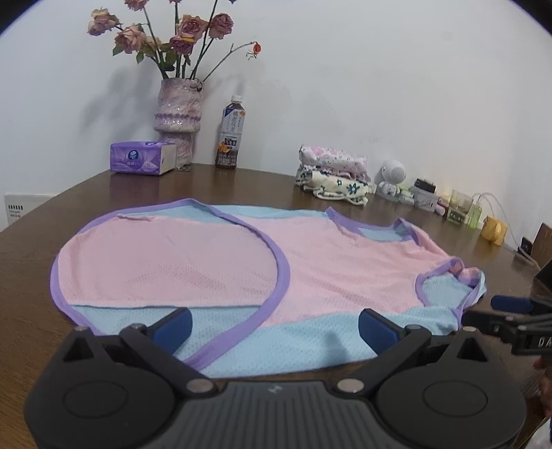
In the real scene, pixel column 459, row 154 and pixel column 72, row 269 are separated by 118.1 cm, point to point.
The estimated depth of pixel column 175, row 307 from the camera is 17.6 cm.
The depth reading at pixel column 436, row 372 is 5.7 cm.
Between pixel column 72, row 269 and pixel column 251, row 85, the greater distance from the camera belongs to pixel column 251, row 85.
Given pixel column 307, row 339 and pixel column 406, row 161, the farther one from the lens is pixel column 406, row 161.
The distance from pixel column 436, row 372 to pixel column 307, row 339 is 12.1 cm.
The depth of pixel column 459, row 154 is 78.8 cm.
